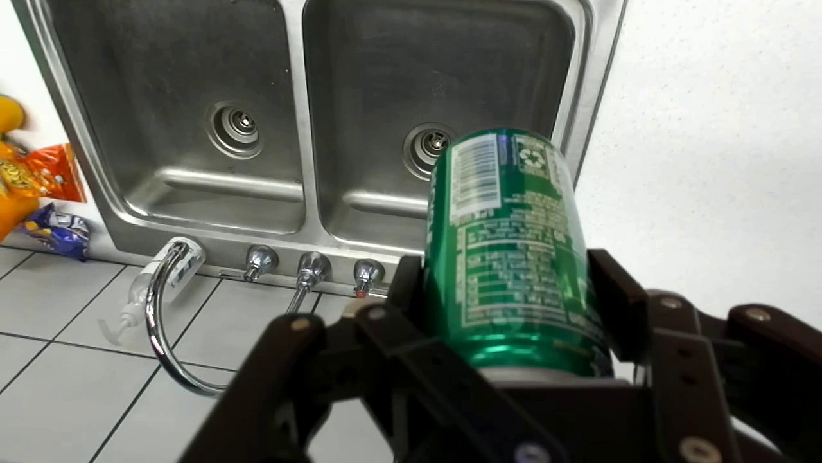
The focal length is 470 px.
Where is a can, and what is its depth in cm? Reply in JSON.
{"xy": [507, 251], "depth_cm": 13.6}
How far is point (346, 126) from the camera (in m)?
0.816
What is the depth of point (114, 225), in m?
0.873
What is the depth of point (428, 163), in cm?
84.2
